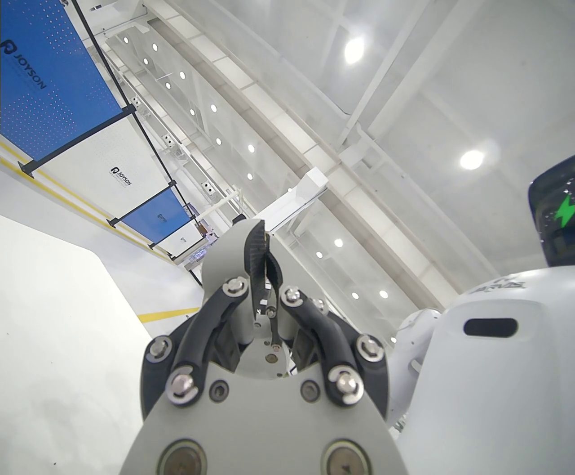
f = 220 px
> Estimate how far the spot at pixel (392, 120) lies from the spot at pixel (57, 431) in the physical scene. Use centimetres. A rough figure will do.
555 centimetres
> Estimate how far the spot at pixel (98, 415) lies from the spot at pixel (40, 318) in the physical scene. Use centimetres. A rough figure will do.
17 centimetres
> Estimate how far the spot at pixel (208, 194) lies from the spot at pixel (220, 316) in the physical scene. Use centimetres. A rough figure will do.
727 centimetres
